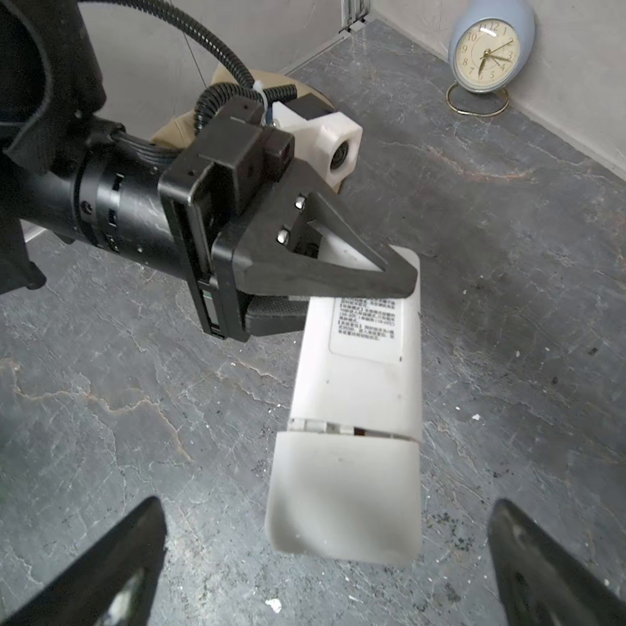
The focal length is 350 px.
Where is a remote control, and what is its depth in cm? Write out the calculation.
Position in the image: (358, 380)
Endpoints: (289, 418), (421, 419)
Size in pixels = sqrt((421 - 289)^2 + (419 - 418)^2) = 132 px
True size: about 5.2 cm
Depth = focal length * true size / size in pixels = 350 * 5.2 / 132 = 13.8 cm
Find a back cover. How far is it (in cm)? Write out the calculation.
Position in the image: (345, 498)
Endpoints: (269, 488), (420, 504)
Size in pixels = sqrt((420 - 269)^2 + (504 - 488)^2) = 152 px
True size: about 5.2 cm
Depth = focal length * true size / size in pixels = 350 * 5.2 / 152 = 12.0 cm
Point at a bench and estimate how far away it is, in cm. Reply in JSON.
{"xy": [609, 380], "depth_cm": 30.8}
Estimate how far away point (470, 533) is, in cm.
27.7
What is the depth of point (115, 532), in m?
0.08
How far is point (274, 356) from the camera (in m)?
0.35
